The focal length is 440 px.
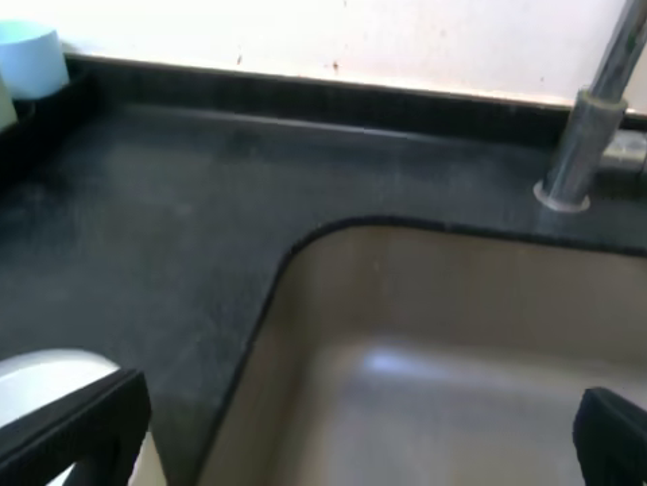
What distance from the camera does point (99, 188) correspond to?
0.40 metres

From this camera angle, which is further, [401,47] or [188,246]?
[401,47]

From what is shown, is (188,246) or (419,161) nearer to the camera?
(188,246)

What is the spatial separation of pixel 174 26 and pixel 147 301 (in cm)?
31.9

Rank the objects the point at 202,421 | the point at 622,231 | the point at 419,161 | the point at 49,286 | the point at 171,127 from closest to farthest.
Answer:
the point at 202,421 < the point at 49,286 < the point at 622,231 < the point at 419,161 < the point at 171,127

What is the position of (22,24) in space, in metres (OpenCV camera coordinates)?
(-0.295, -0.215, 0.462)

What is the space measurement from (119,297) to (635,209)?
16.76 inches

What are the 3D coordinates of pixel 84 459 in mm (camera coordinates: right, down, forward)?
(-41, 38, 80)

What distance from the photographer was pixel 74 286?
1.029 ft

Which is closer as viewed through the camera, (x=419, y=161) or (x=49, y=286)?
(x=49, y=286)

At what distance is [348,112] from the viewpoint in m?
0.47

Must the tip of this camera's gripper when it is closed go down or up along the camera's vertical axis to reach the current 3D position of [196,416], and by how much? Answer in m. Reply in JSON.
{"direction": "down", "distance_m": 0.057}

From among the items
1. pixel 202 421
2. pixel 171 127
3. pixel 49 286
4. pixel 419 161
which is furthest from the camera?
pixel 171 127

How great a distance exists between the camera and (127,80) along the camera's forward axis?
50.2 centimetres

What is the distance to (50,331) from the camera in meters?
0.29

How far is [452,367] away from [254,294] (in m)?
0.21

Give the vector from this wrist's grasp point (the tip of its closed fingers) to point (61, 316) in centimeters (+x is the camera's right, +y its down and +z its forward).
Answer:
(-17.5, 1.2, 19.9)

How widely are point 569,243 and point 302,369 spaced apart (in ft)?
0.82

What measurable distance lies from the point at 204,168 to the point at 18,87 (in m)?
0.19

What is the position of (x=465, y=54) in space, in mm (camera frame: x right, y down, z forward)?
(142, -188, 429)

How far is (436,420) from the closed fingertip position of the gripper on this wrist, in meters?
0.30

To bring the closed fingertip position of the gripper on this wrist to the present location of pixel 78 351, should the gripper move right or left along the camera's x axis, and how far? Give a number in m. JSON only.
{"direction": "left", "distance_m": 0.154}

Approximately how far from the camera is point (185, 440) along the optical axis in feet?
0.76

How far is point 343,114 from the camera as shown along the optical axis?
0.47 m

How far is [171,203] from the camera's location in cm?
38.0

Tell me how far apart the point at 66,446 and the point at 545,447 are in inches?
14.60

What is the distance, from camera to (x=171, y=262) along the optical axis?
1.078 ft
